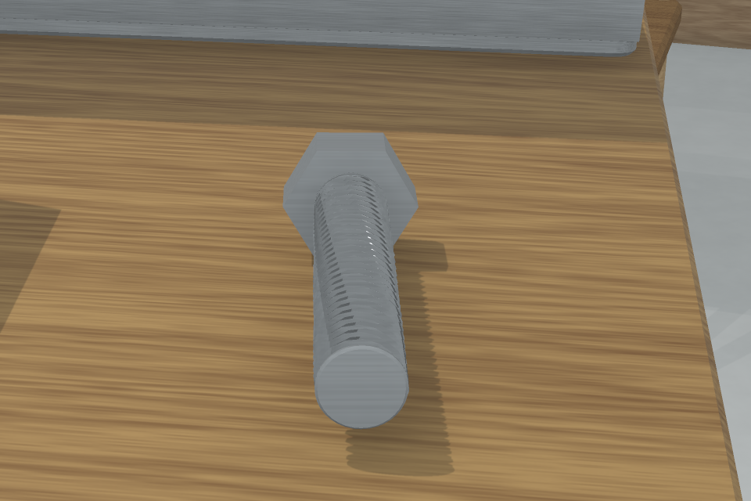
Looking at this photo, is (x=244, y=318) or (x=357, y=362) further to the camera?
(x=244, y=318)

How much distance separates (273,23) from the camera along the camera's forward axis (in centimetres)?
60.9

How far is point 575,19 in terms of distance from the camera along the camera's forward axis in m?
0.595

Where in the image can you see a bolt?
[354,272]

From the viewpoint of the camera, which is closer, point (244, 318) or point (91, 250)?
point (244, 318)

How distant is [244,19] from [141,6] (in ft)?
0.134

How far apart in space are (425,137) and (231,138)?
6.5 cm

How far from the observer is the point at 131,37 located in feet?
2.032

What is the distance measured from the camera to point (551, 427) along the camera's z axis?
1.084ft

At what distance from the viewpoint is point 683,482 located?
310 mm

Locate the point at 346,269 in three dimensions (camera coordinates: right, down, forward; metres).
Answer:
(-0.007, 0.004, 0.346)

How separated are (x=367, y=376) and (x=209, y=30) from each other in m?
0.330

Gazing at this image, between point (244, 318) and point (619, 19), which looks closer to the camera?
point (244, 318)

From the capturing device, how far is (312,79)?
571mm

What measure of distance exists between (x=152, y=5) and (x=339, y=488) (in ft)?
1.128

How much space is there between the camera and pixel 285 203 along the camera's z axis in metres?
0.406

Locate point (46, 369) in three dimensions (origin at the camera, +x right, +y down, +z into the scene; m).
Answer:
(-0.075, 0.027, 0.351)

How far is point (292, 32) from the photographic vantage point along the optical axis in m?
0.612
